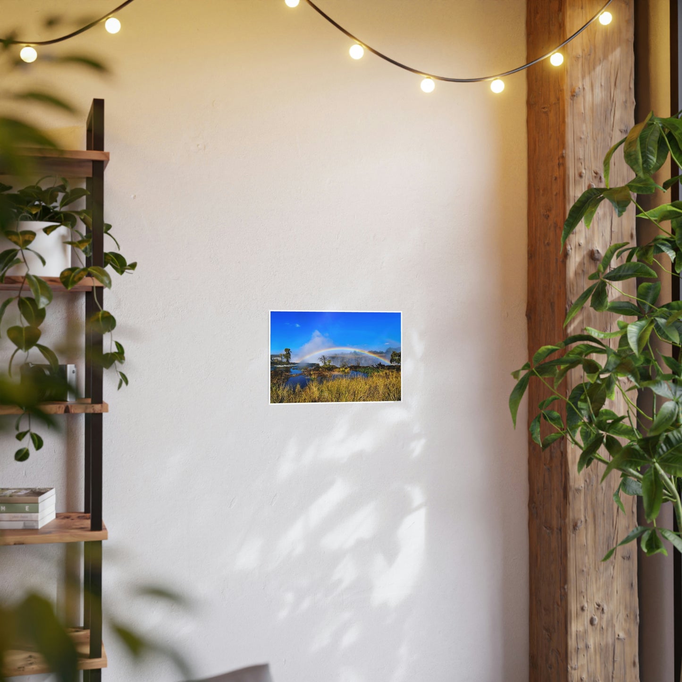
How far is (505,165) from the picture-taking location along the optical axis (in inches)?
127

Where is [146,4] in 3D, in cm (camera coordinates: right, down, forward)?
(-83, -144, 276)

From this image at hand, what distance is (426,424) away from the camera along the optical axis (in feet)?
10.1

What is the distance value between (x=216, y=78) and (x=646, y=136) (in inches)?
70.7

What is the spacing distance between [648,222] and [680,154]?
3.44ft

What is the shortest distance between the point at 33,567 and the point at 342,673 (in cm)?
199

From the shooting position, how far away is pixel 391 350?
3047mm

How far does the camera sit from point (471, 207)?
319cm

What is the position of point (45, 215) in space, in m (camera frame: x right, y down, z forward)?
(-1.10, -0.46, 2.40)

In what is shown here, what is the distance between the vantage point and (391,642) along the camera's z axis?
117 inches

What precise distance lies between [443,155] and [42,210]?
1816mm

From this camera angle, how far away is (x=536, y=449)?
3.14 metres

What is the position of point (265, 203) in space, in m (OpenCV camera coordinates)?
(-0.34, -0.62, 2.90)

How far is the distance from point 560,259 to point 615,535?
4.17 ft

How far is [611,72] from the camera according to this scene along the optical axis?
118 inches

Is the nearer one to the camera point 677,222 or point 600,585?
point 677,222

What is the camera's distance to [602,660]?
114 inches

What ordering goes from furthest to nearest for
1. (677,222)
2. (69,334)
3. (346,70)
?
(346,70)
(677,222)
(69,334)

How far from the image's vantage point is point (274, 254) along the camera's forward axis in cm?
291

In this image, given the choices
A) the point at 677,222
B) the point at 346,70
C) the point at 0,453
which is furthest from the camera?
the point at 346,70

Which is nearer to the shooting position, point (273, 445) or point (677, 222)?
point (677, 222)

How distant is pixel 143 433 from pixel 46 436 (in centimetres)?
37

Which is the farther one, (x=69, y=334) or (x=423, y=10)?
(x=423, y=10)
